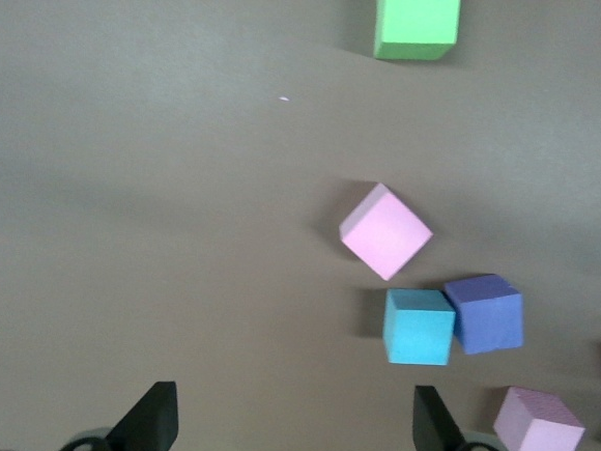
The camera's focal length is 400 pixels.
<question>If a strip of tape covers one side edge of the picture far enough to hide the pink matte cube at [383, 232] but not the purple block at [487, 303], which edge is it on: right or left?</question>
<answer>Left.</answer>
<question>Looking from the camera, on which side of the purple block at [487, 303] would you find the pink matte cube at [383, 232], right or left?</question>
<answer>Left.</answer>
